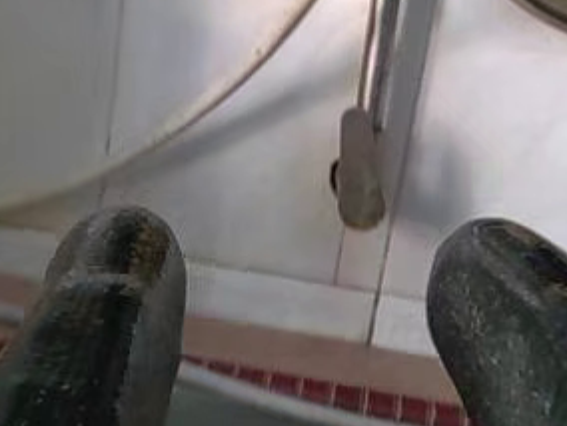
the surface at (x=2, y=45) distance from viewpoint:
20.2in.
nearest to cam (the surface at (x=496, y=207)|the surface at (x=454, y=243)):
The surface at (x=454, y=243).
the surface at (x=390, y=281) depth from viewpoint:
21.0in.
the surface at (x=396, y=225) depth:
20.6in.
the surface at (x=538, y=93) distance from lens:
19.4in.
